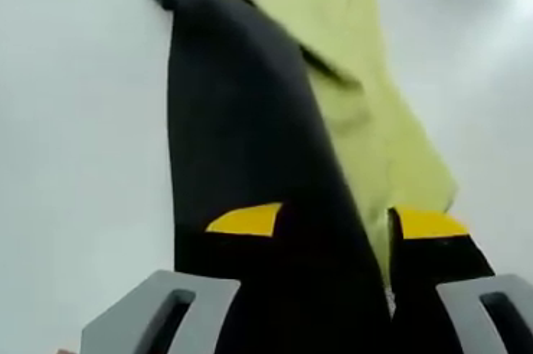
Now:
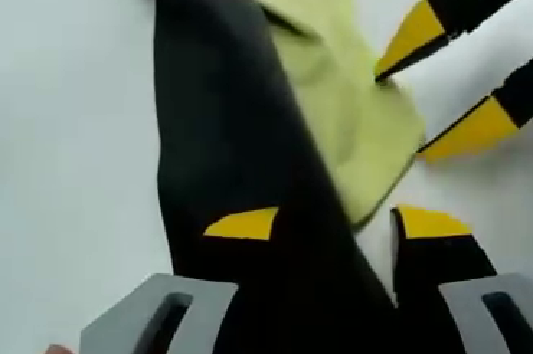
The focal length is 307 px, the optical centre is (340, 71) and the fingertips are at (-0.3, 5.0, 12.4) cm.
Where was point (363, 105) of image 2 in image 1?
[395, 157]
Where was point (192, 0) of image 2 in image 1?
[218, 21]
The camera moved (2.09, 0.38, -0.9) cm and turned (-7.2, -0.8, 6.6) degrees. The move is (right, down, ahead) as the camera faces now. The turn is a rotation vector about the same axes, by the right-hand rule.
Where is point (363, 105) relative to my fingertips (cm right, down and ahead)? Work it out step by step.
Match in image 1: (395, 157)
Lens distortion: small
With the camera's turn undone = (395, 157) rotated by (7.2, 0.8, -6.6) degrees = (405, 110)
Disparity in x = 405 - 363 = 42 px
Pixels from centre = 405 - 340 = 65 px
Depth = (focal length * move right - pixels from centre * move ahead) / disparity = (307 * 2.09 - 65 * (-0.9)) / 42 = (641.63 - (-58.5)) / 42 = 700.13 / 42 = 16.7 cm
Right of the camera = (x - centre x) * depth / focal length = (363 - 340) * 16.7 / 307 = 1.3 cm
Down from the camera = (y - centre y) * depth / focal length = (105 - 71) * 16.7 / 307 = 1.8 cm
From the fingertips = (right, down, depth) - fingertips = (1.3, 1.8, 16.7) - (-0.3, 5.0, 12.4) = (1.6, -3.2, 4.3) cm
Between the fingers? no
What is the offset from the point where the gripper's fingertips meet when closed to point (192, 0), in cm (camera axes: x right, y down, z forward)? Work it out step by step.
Match in image 1: (218, 21)
Lens distortion: too large to triangulate
Depth: about 18.0 cm
Right of the camera: about -9.7 cm
Down from the camera: about -4.6 cm
From the fingertips = (right, down, depth) - fingertips = (-9.7, -4.6, 18.0) - (-0.3, 5.0, 12.4) = (-9.4, -9.6, 5.6) cm
Between the fingers? no
